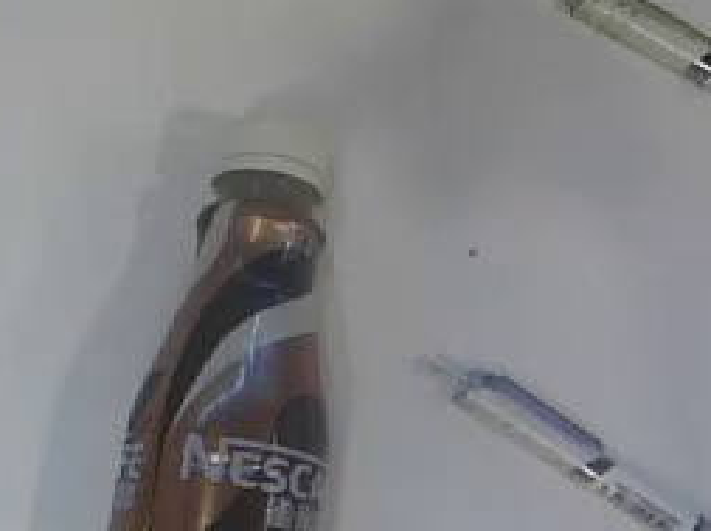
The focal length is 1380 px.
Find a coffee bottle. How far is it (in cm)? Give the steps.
Pixel: (229, 484)
Edge pixels: (131, 417), (331, 450)
Apparent size = sqrt((331 - 131)**2 + (450 - 417)**2) = 203 px
Real size ~ 5.5 cm
Depth = focal length * real size / apparent size = 1380 * 5.5 / 203 = 37.4 cm
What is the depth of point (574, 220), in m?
0.438
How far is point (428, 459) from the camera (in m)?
0.422
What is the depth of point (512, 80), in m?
0.441
